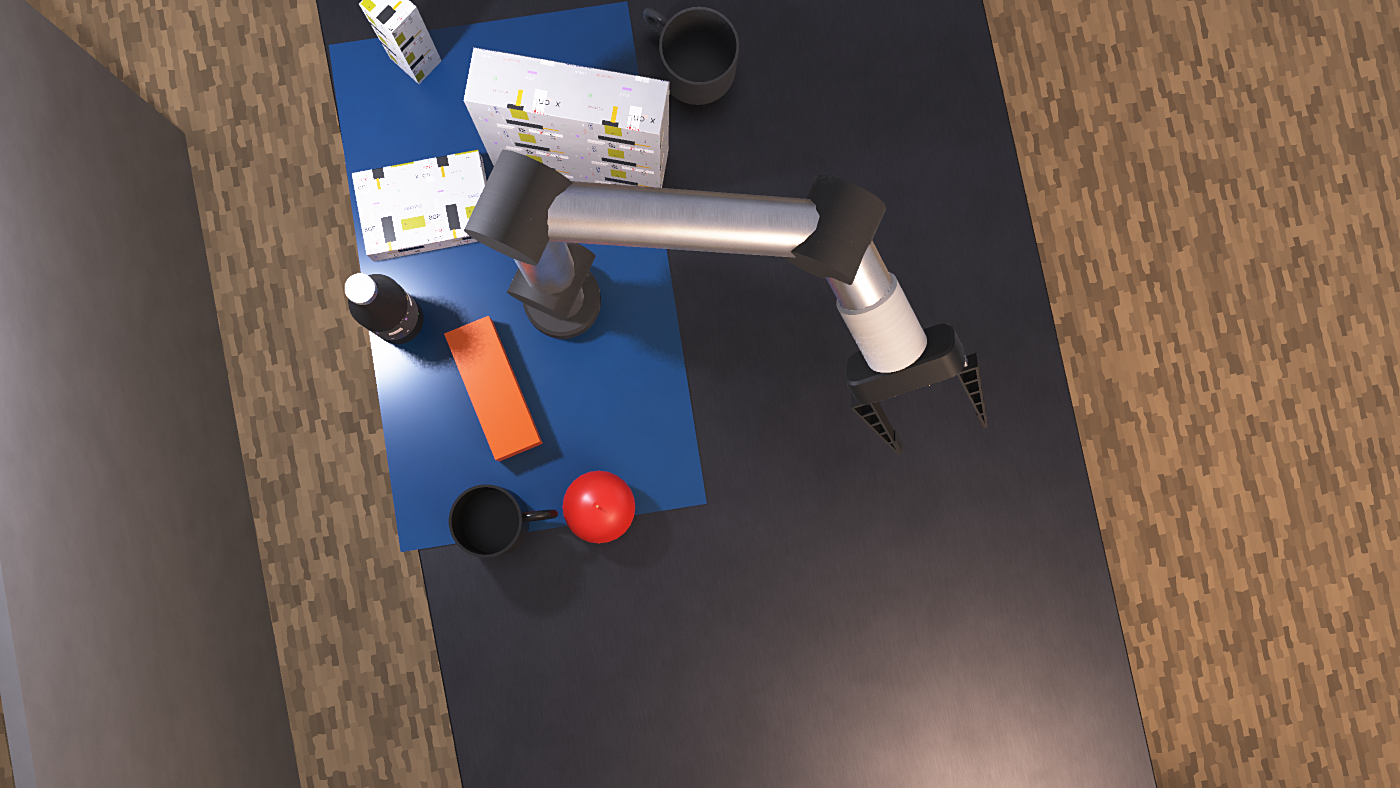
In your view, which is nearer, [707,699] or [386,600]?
[707,699]

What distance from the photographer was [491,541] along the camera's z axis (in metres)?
1.809

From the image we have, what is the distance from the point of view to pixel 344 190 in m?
2.561

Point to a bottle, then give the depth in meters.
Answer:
(384, 307), 1.663 meters

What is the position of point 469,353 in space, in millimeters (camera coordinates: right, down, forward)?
(-261, -46, 1789)

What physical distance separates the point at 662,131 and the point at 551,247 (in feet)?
0.849

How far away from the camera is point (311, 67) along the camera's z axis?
2578 millimetres

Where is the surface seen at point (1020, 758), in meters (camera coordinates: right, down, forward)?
(0.367, 0.417, 1.809)

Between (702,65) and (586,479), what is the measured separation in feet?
1.679

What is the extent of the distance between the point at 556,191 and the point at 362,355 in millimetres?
1313

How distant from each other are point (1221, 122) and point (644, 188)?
158.9 cm

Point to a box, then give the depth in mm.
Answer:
[418,204], 1801 mm

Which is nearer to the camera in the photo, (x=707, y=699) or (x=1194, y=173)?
(x=707, y=699)

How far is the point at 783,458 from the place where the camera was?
183.2 centimetres

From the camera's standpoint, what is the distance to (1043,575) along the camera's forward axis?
182.7 cm

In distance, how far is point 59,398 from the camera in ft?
5.808

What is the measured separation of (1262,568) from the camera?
2.543 metres

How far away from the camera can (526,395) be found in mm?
1829

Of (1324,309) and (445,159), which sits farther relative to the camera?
(1324,309)
